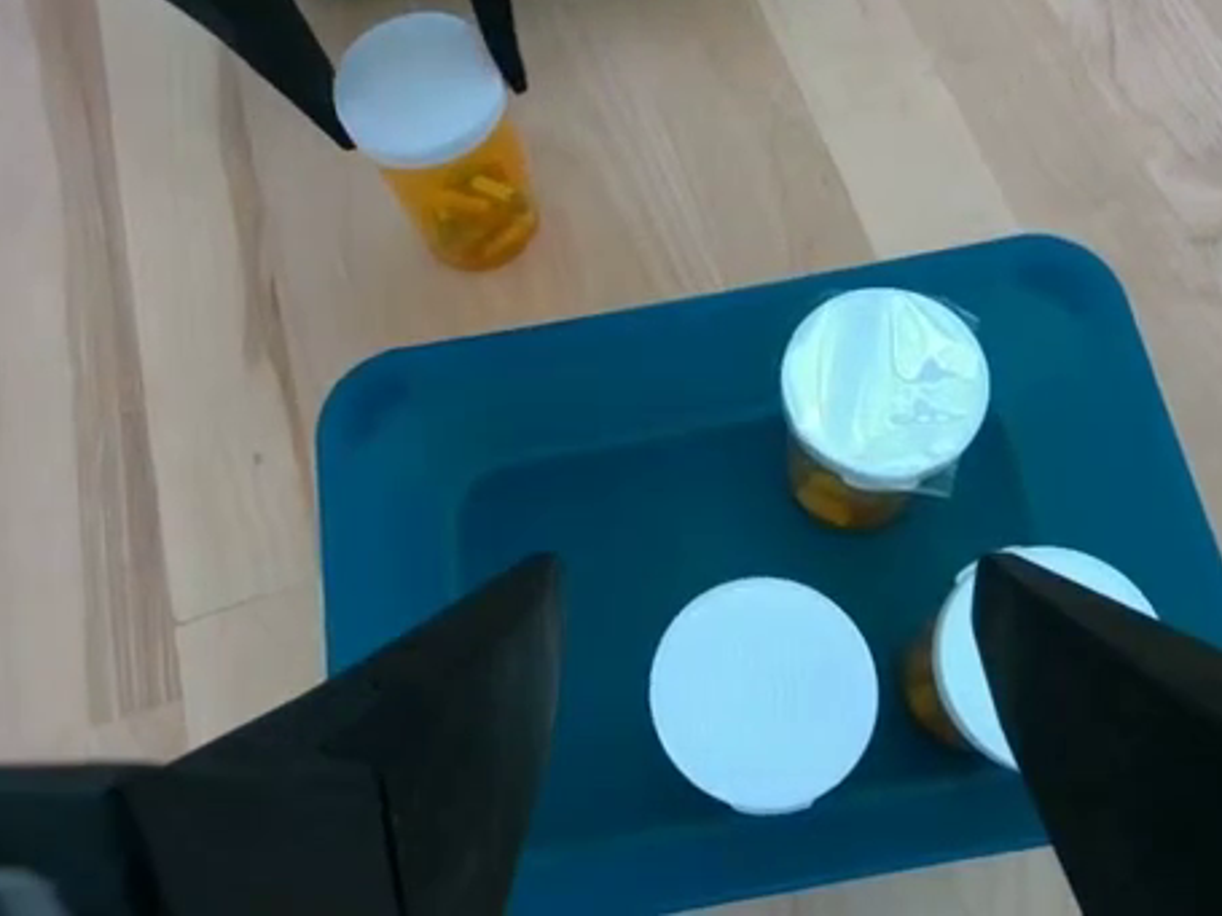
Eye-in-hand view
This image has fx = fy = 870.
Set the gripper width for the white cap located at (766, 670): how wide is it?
4.4 cm
